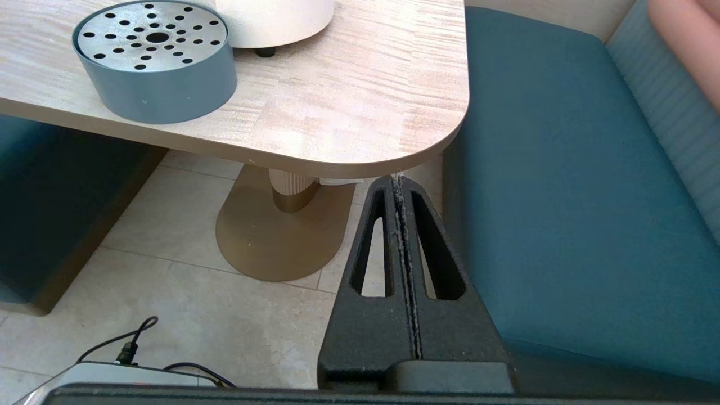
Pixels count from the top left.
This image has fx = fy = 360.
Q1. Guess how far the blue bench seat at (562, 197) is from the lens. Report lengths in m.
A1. That's 0.72 m.

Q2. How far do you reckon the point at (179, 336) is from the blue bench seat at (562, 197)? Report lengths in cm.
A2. About 94 cm.

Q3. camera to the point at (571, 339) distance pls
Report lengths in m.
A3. Approximately 0.55 m.

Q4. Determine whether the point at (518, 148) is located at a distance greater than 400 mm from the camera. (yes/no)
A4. yes

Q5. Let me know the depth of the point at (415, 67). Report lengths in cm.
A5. Approximately 38 cm.

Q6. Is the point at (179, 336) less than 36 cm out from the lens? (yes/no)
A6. no

